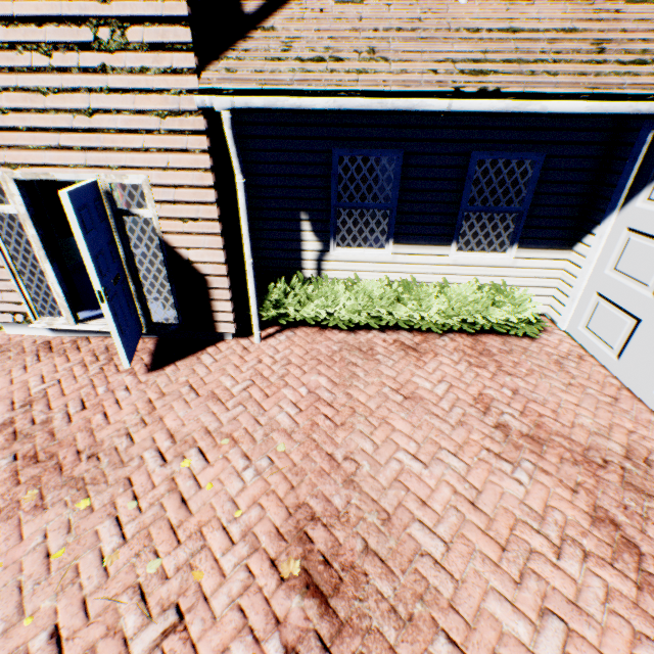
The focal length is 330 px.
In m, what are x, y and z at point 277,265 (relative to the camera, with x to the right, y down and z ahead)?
(-0.88, -1.09, 5.78)

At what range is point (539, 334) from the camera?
18.0 ft

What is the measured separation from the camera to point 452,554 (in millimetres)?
2623

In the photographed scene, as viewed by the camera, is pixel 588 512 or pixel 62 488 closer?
pixel 588 512

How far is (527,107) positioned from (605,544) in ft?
13.2

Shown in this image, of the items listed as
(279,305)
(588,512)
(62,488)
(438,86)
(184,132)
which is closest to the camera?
(588,512)

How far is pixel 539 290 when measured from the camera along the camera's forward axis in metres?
5.72

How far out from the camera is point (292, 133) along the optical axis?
4742mm

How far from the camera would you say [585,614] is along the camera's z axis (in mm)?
2293

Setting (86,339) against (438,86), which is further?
(86,339)

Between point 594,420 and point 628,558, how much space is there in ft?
5.34

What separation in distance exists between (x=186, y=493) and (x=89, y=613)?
965 millimetres

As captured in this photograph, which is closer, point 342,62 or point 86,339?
point 342,62

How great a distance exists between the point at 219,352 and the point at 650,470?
5.33 m

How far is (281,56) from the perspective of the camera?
3.61 meters

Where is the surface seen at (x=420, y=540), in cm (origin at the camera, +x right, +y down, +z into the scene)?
(78, 177, 272)

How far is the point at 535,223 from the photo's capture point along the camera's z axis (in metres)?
5.16

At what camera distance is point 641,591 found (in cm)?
241

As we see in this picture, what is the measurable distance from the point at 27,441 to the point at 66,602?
2.02 metres

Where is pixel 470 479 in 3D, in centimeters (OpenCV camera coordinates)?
(140, 149, 319)

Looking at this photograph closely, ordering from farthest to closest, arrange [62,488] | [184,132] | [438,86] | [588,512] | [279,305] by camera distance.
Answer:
1. [279,305]
2. [184,132]
3. [438,86]
4. [62,488]
5. [588,512]

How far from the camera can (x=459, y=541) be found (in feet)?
8.89

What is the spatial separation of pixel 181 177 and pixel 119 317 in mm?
1947
